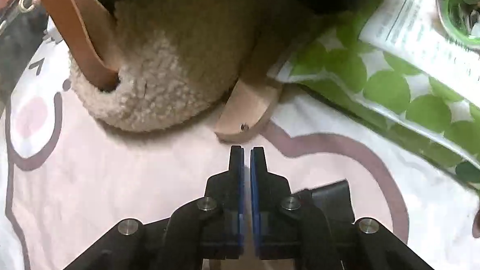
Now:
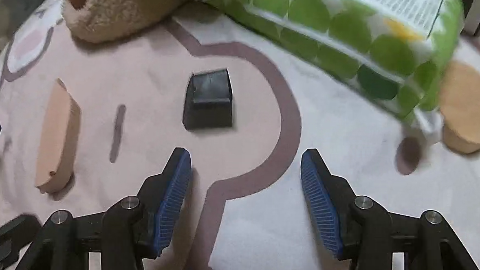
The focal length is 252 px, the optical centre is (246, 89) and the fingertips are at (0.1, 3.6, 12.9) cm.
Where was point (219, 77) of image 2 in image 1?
[338, 191]
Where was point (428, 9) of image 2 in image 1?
out of view
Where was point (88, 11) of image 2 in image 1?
[121, 105]
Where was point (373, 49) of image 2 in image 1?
out of view
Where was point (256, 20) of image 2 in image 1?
[360, 109]
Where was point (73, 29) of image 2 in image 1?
[98, 115]
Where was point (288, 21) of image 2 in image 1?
[405, 119]
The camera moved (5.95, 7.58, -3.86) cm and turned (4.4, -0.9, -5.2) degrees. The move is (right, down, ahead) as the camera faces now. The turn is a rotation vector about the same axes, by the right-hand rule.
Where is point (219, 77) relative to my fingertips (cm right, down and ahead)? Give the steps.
Same point in image 1: (338, 191)
Lens distortion: too large to triangulate
Depth by eye ≈ 14.3 cm
Right of the camera = (x − centre x) × depth / focal length = (219 − 246) × 14.3 / 252 = -1.5 cm
Down from the camera = (y − centre y) × depth / focal length = (77 − 89) × 14.3 / 252 = -0.7 cm
Offset = (right, down, depth) − fingertips = (-1.5, -0.7, 14.3) − (0.1, 3.6, 12.9) = (-1.6, -4.3, 1.4) cm
Between the fingers? no
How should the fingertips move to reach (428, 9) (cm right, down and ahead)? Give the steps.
Same point in image 1: out of view, so can't triangulate
Depth by eye ≈ 11.3 cm
Right of the camera ≈ 10.6 cm
Down from the camera ≈ -4.7 cm
Offset = (right, down, depth) − fingertips = (10.6, -4.7, 11.3) − (0.1, 3.6, 12.9) = (10.5, -8.3, -1.6) cm
Between the fingers? no
